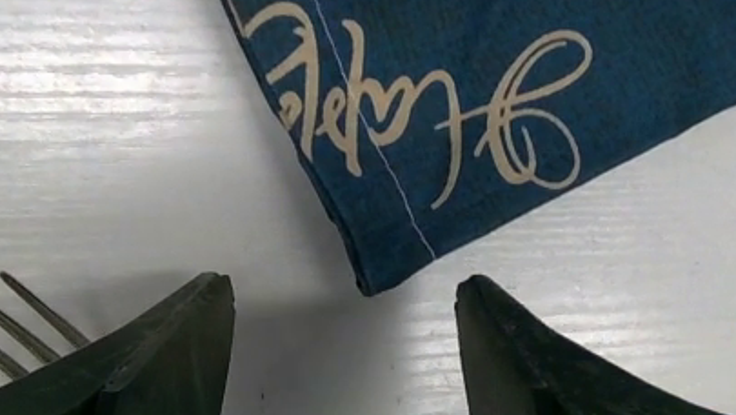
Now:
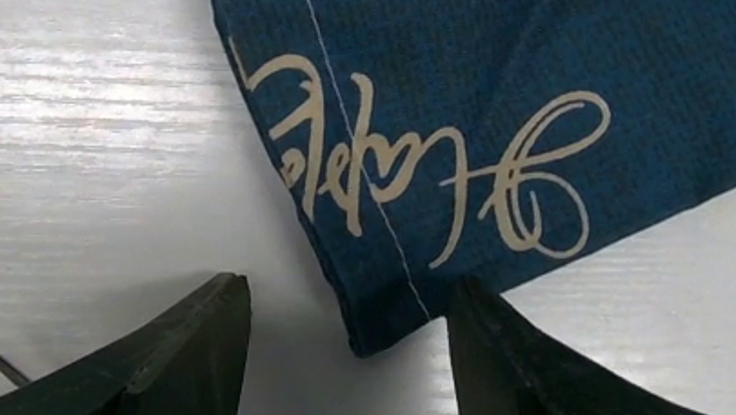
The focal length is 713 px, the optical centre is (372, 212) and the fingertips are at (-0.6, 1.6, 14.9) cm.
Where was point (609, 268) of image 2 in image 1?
[595, 191]
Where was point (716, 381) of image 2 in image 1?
[699, 294]
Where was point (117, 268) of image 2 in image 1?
[128, 207]
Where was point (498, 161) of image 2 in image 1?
[489, 100]
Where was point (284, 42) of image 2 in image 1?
out of view
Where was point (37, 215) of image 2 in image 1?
[50, 160]
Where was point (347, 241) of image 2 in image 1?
[348, 180]
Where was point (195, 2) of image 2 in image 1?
out of view
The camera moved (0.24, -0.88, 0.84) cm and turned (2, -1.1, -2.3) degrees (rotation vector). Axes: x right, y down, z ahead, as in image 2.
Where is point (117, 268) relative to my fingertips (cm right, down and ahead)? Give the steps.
Match in image 1: (128, 207)
Lens distortion: small
Corrected for the turn = (128, 207) rotated by (-2, 1.1, 2.3) degrees = (143, 222)
Shift in y = 222 - 268 = -46 px
Pixels from centre = 222 - 212 = 10 px
Depth = (focal length * move down - pixels from centre * move ahead) / shift = (713 * (-0.88) - 10 * 0.84) / (-46) = (-627.44 - 8.4) / (-46) = -635.84 / (-46) = 13.8 cm
Right of the camera = (x - centre x) * depth / focal length = (117 - 372) * 13.8 / 713 = -4.9 cm
Down from the camera = (y - centre y) * depth / focal length = (268 - 212) * 13.8 / 713 = 1.1 cm
Offset = (right, down, depth) - fingertips = (-4.9, 1.1, 13.8) - (-0.6, 1.6, 14.9) = (-4.3, -0.5, -1.1) cm
Between the fingers? maybe
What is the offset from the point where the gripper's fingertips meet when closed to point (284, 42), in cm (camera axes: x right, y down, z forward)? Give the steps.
Match in image 1: out of view, so can't triangulate
Depth ≈ 14.7 cm
Right of the camera = (x - centre x) * depth / focal length = (284 - 372) * 14.7 / 713 = -1.8 cm
Down from the camera = (y - centre y) * depth / focal length = (42 - 212) * 14.7 / 713 = -3.5 cm
Offset = (right, down, depth) - fingertips = (-1.8, -3.5, 14.7) - (-0.6, 1.6, 14.9) = (-1.2, -5.1, -0.2) cm
Between the fingers? no
